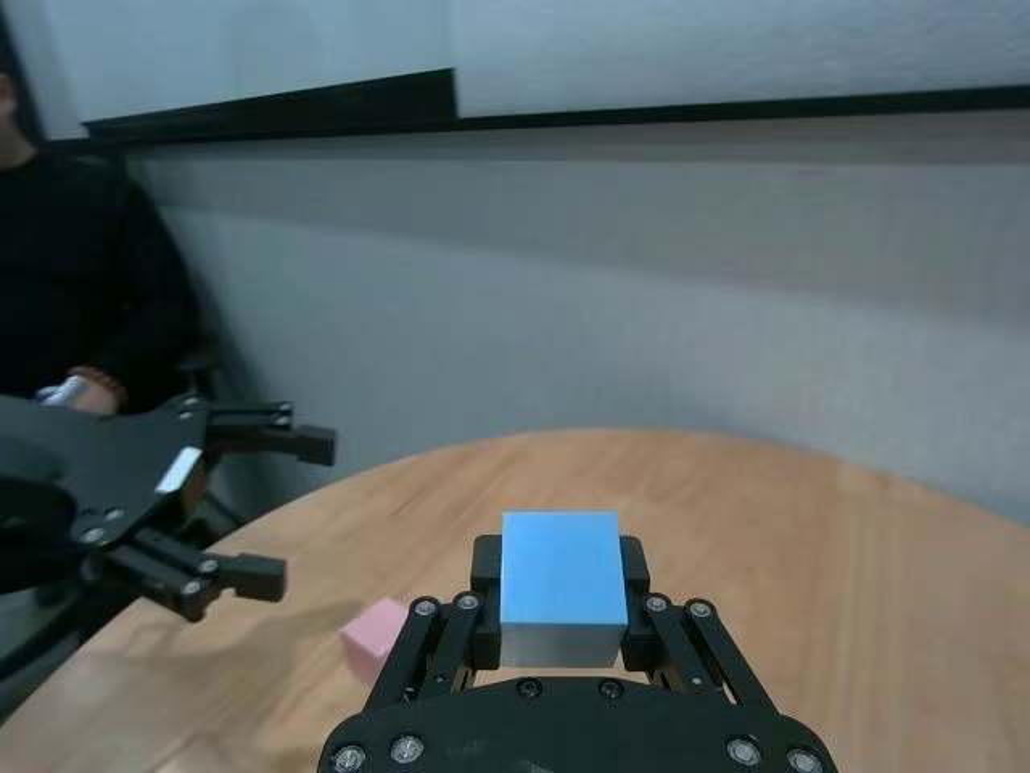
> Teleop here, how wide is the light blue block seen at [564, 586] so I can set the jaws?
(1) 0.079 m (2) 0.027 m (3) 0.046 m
(2)
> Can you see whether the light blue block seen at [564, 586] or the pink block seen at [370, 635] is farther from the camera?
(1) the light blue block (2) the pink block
(2)
